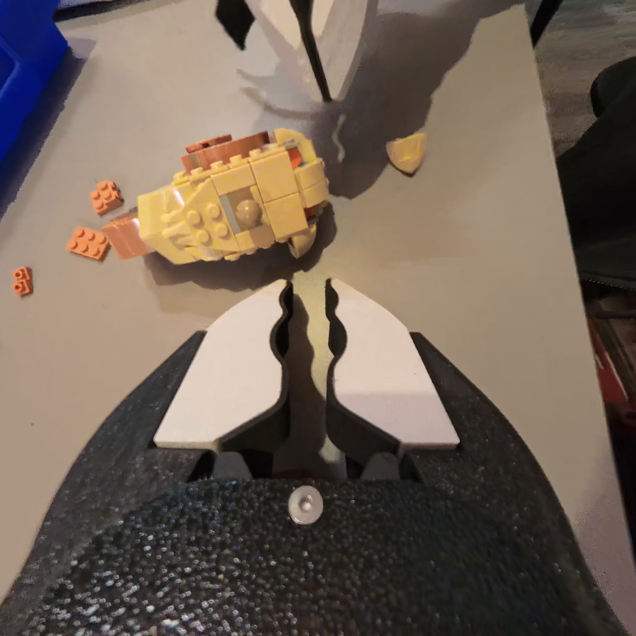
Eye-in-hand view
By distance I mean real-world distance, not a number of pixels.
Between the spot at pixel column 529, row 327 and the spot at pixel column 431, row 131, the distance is 12.3 cm.
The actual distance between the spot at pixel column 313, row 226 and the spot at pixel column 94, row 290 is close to 13.3 cm.
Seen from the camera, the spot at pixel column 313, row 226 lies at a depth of 14.0 cm.
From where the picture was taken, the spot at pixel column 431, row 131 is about 17.1 cm away.
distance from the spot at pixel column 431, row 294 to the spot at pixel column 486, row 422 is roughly 9.0 cm
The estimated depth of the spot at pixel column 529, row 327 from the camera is 14.2 cm.
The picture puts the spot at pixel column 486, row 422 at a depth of 6.9 cm.
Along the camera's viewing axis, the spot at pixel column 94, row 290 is 16.5 cm out.
